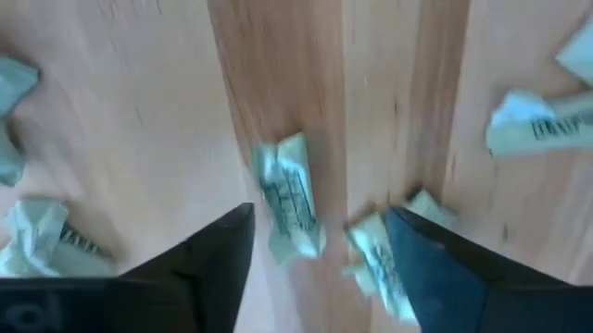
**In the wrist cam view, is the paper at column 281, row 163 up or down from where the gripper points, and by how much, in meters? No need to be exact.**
Up 0.02 m.

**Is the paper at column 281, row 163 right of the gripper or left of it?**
Left.

